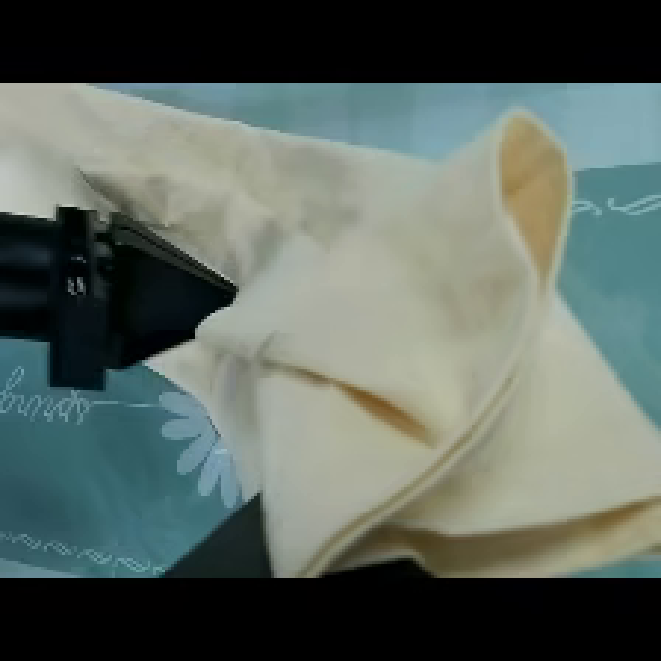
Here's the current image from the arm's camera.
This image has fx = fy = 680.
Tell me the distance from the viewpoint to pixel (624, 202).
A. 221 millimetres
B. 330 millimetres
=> B
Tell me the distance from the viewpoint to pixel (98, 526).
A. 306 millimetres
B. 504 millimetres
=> B
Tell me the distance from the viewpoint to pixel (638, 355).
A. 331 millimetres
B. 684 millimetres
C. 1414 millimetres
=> A
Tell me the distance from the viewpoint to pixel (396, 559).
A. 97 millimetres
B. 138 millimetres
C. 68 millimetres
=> B
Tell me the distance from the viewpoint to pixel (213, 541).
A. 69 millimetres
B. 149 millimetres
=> B
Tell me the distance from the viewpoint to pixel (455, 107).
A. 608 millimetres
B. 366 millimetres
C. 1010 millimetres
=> B
